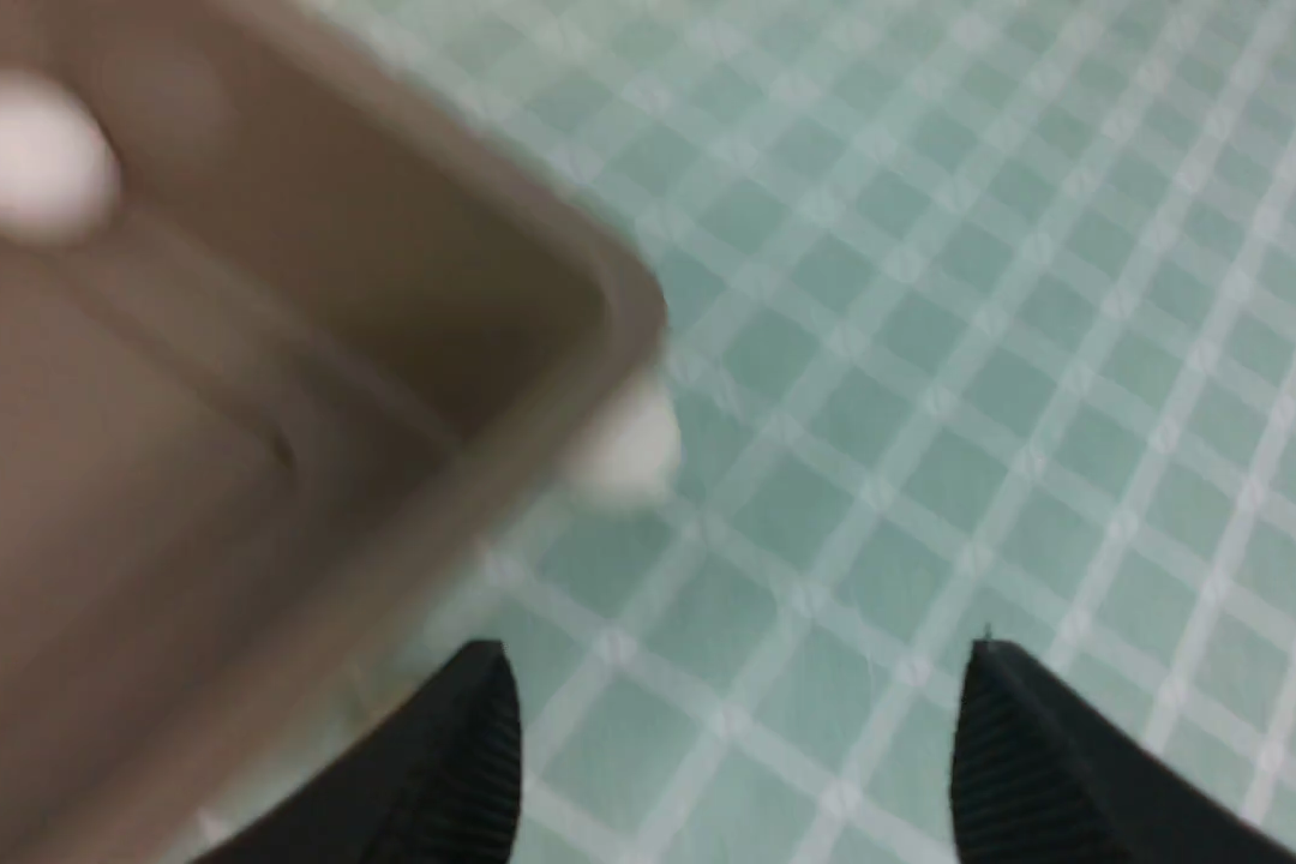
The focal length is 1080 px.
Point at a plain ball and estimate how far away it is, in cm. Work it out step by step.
Location: (31, 169)
Opposite edges: (31, 73), (31, 243)
Apparent size = 243 - 73 = 170 px
Real size ≈ 4.6 cm
Distance = focal length * real size / apparent size = 1080 * 4.6 / 170 = 29.2 cm
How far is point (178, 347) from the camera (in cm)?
29.5
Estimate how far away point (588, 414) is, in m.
0.225
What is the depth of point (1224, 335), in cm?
42.4
